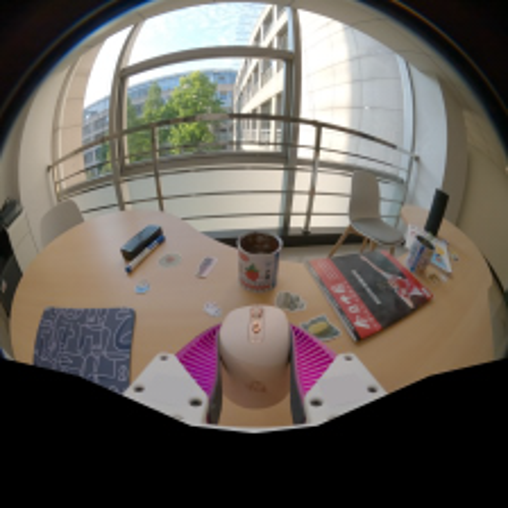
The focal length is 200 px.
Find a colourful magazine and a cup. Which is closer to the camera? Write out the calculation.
Colourful magazine: pixel (370, 291), depth ≈ 34.5 cm
Cup: pixel (250, 255), depth ≈ 31.1 cm
Depths: 31.1 < 34.5
Answer: cup
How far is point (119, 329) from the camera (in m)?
0.253
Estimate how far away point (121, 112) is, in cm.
102.7
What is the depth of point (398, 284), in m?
0.358
